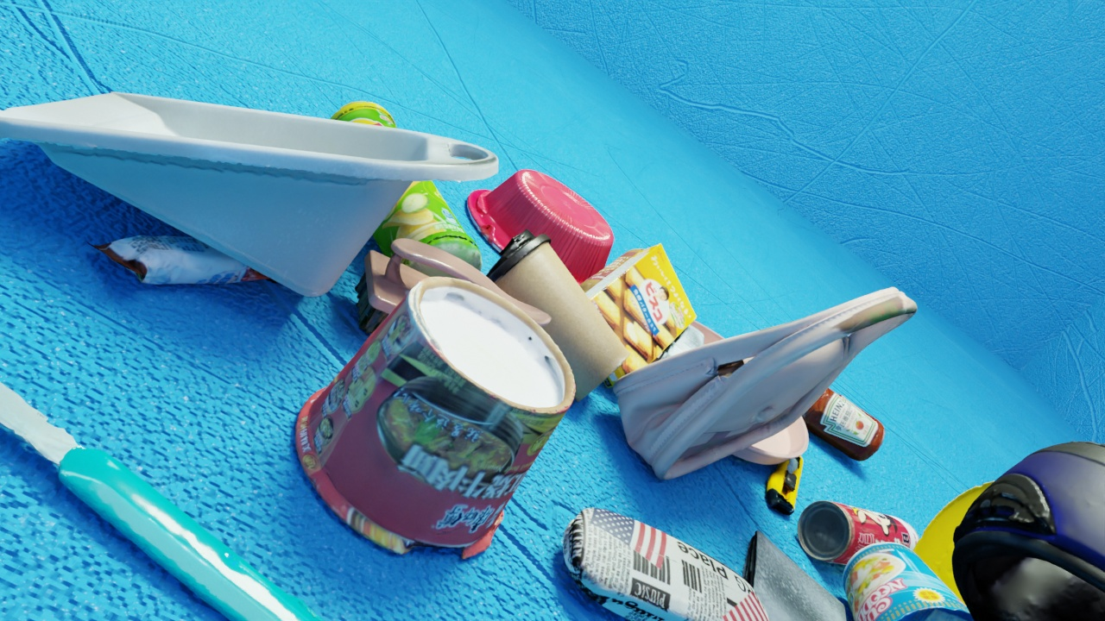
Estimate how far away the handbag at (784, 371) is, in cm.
64.1
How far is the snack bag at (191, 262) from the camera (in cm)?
48.4
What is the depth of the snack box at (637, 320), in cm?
76.0
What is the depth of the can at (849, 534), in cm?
74.1
